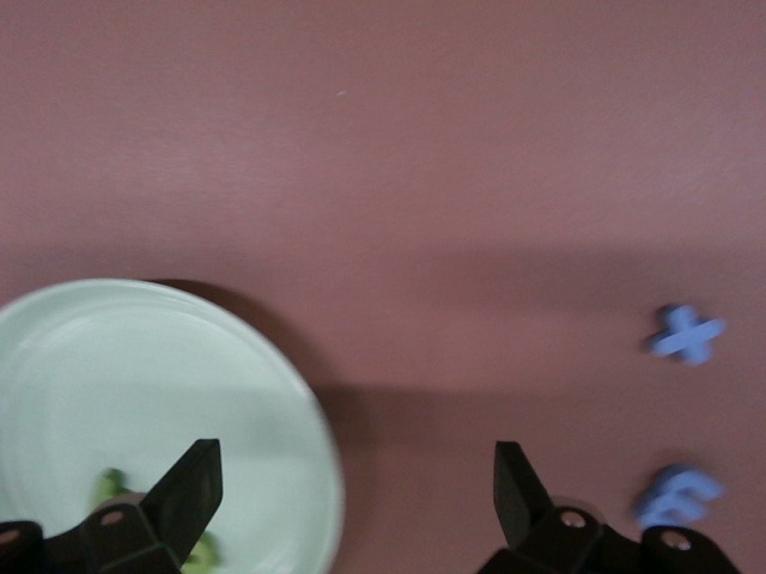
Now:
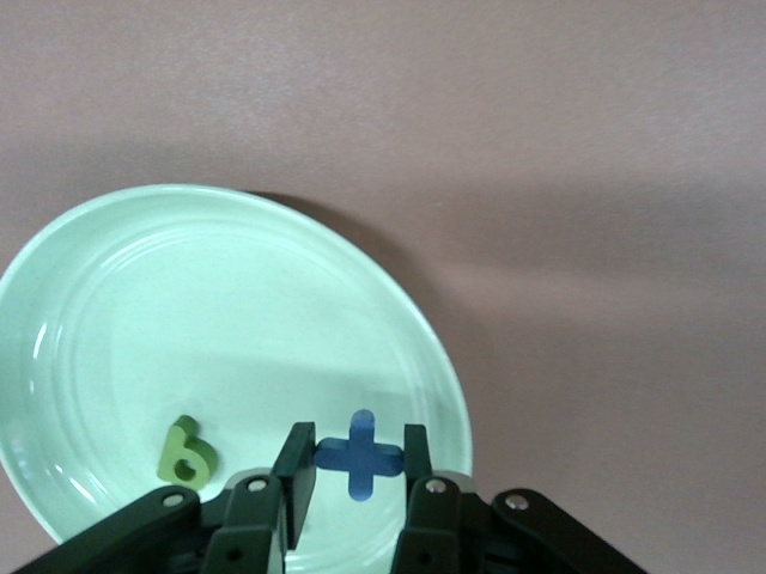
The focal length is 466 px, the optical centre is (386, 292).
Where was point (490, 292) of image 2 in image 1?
[348, 344]
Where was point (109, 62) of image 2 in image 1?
[46, 189]
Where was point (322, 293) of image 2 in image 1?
[218, 355]
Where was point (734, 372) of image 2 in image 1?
[538, 392]
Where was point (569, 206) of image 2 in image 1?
[397, 276]
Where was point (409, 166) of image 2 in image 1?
[278, 254]
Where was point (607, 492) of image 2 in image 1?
[463, 500]
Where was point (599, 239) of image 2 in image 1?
[422, 299]
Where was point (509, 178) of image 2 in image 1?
[351, 259]
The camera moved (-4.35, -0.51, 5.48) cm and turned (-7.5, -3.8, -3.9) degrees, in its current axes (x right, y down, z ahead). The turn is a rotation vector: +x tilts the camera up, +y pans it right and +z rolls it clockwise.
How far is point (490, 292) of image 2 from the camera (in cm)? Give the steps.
Same point in image 1: (348, 344)
Lens distortion: small
With the camera's turn undone = (348, 344) rotated by (7.5, 3.8, 3.9) degrees = (378, 281)
Disparity in x = 378 - 490 = -112 px
Pixels from centre = 378 - 386 = -8 px
Depth = (focal length * move right - pixels from centre * move ahead) / disparity = (466 * (-4.35) - (-8) * 5.48) / (-112) = (-2027.1 - (-43.84)) / (-112) = -1983.26 / (-112) = 17.7 cm
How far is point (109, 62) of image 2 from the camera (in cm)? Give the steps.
Same point in image 1: (46, 189)
Lens distortion: small
With the camera's turn undone = (46, 189) rotated by (7.5, 3.8, 3.9) degrees = (88, 107)
Disparity in y = 107 - 62 = 45 px
Pixels from centre = 107 - 292 = -185 px
Depth = (focal length * move down - pixels from centre * move ahead) / disparity = (466 * (-0.51) - (-185) * 5.48) / 45 = (-237.66 - (-1013.8)) / 45 = 776.14 / 45 = 17.2 cm
